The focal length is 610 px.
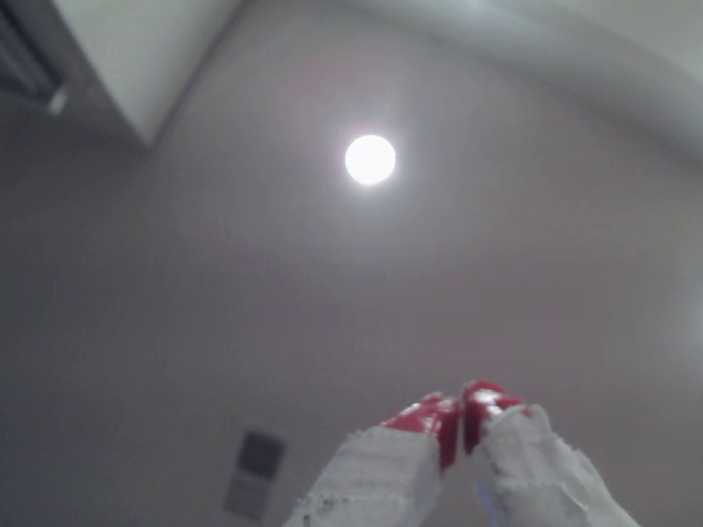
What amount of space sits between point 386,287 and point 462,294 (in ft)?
0.427

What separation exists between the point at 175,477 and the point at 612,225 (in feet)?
3.018

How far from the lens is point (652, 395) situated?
1.002m

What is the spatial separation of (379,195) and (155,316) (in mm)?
444

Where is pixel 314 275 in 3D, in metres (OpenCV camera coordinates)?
(-0.063, 0.020, 1.011)

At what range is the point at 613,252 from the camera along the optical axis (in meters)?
1.033

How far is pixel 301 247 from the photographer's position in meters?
1.017

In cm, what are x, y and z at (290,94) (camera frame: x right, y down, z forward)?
(-11.4, -30.6, 104.8)

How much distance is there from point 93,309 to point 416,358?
58.5 centimetres

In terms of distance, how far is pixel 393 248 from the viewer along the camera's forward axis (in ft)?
3.349

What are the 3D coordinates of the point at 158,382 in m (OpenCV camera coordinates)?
(-0.338, 0.203, 0.976)

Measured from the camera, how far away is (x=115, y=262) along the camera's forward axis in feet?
3.289

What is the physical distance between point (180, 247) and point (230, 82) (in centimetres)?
31.6

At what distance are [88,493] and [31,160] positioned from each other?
66.1 cm

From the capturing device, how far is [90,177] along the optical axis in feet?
3.358

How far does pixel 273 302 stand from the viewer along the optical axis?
3.289ft

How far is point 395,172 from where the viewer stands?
3.400 feet

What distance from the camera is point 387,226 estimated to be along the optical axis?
102.5 centimetres
